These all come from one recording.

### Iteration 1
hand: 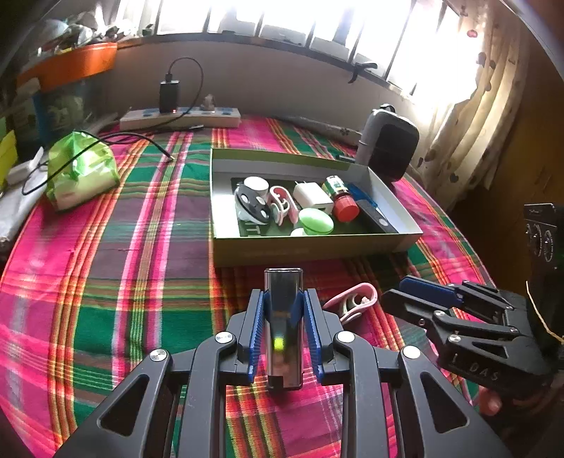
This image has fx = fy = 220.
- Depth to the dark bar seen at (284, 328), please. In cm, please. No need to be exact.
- 11 centimetres
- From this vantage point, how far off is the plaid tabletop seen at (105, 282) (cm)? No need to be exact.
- 13 centimetres

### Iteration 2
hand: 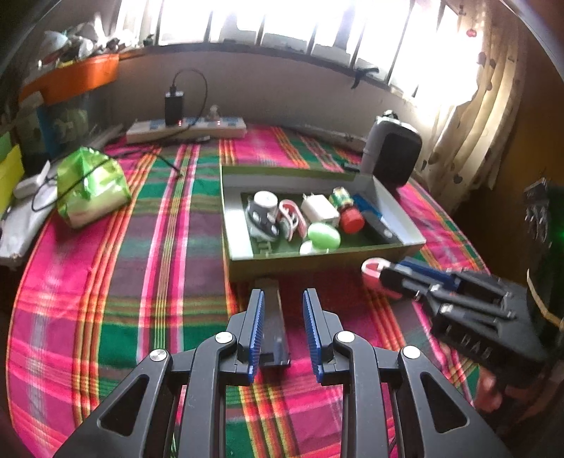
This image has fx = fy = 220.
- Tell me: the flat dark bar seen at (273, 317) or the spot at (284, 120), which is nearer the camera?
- the flat dark bar seen at (273, 317)
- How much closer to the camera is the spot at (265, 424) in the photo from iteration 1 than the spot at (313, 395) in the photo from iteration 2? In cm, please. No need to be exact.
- 3 centimetres

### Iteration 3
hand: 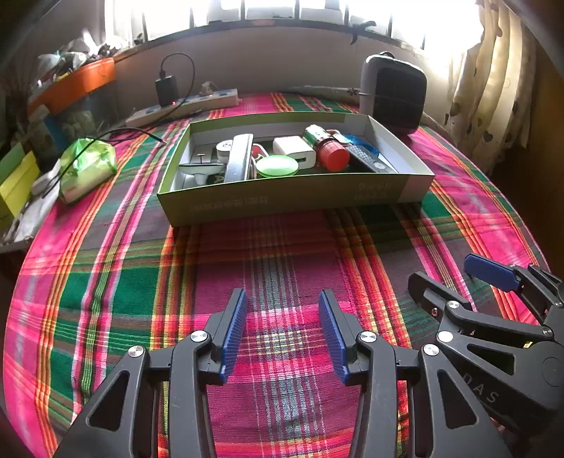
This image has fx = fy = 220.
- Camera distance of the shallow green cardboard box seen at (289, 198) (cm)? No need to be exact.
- 16 centimetres
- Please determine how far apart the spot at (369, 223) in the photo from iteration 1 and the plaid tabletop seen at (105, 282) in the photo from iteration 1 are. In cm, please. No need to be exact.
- 27 centimetres
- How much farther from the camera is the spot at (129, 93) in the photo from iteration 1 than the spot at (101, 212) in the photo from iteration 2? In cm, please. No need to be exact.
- 18 centimetres
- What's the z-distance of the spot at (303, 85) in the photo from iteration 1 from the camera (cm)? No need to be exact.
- 49 centimetres
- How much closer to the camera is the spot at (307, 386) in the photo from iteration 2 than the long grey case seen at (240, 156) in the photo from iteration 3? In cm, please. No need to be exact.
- 5 centimetres
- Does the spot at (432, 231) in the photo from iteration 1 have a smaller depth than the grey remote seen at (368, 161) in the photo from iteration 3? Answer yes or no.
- no
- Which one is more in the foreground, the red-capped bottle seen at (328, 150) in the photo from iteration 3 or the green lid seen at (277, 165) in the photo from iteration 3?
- the green lid
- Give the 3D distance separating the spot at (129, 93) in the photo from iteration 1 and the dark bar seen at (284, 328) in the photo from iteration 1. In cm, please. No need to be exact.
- 66 centimetres
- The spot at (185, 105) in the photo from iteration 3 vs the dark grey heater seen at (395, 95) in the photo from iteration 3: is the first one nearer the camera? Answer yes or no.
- no
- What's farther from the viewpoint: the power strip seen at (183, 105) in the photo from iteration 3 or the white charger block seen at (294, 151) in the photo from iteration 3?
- the power strip
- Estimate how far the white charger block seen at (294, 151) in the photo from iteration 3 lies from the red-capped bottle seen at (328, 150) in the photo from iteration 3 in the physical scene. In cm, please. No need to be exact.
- 3 centimetres
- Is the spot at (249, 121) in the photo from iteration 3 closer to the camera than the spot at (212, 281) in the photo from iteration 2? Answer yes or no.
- no
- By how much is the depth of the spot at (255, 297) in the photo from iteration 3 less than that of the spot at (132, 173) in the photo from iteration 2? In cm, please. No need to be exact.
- 14 centimetres
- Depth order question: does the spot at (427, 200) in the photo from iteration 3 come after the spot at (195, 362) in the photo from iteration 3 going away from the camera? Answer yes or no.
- yes
